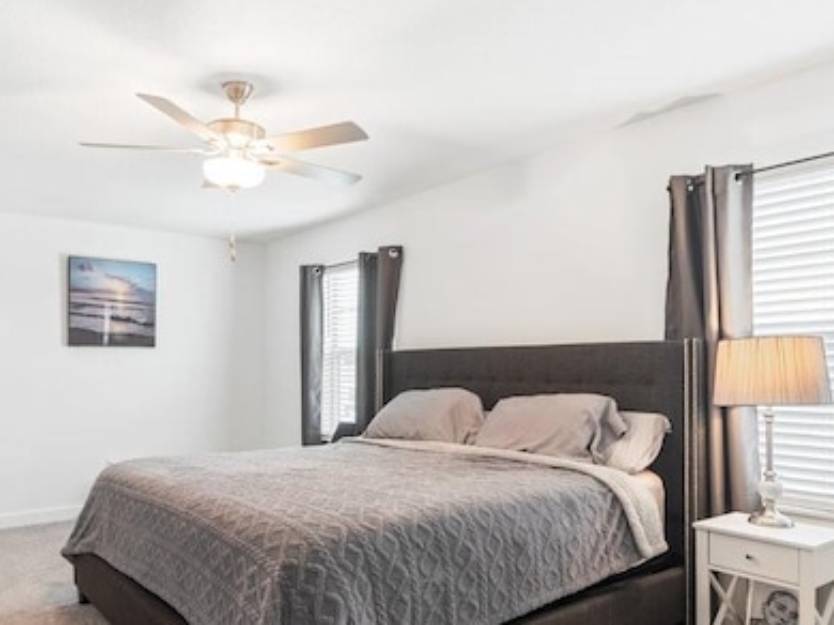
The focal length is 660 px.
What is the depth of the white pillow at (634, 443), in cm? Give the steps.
Endpoints: (650, 412), (628, 474)
Real span: about 29.8 cm
Span in pixels = sqrt((650 - 628)^2 + (474 - 412)^2) = 66 px
Depth = focal length * real span / span in pixels = 660 * 29.8 / 66 = 298.0 cm
